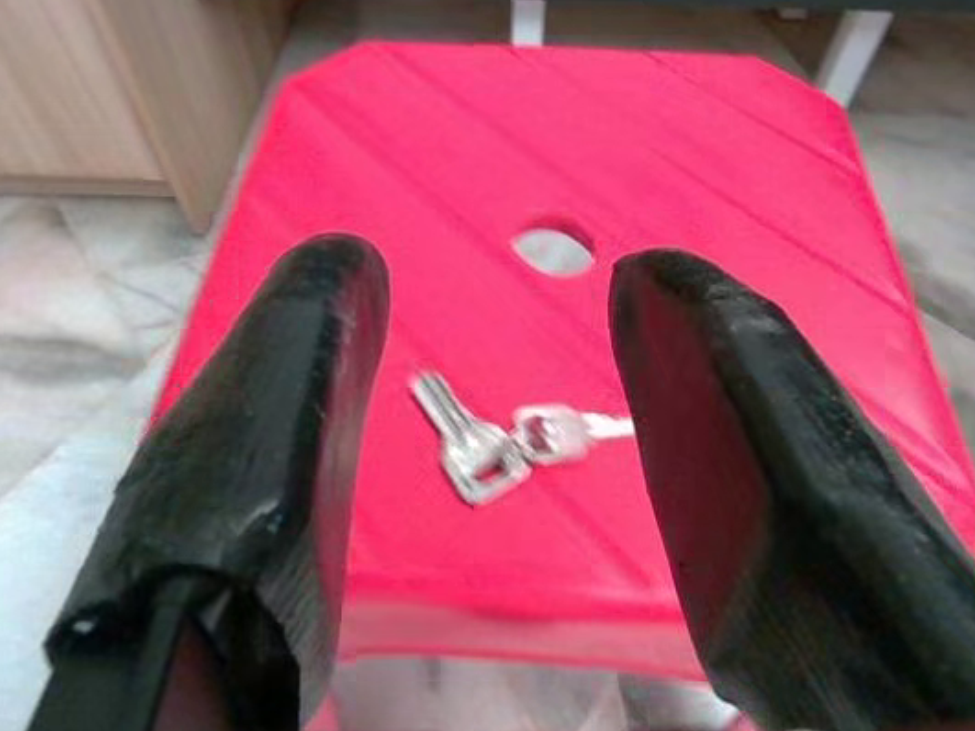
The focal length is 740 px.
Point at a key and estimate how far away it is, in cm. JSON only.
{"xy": [483, 463], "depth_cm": 22.0}
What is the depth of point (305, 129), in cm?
33.0
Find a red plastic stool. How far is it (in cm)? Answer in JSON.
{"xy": [430, 151], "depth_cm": 31.3}
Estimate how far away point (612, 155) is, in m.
0.31
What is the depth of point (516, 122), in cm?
32.2
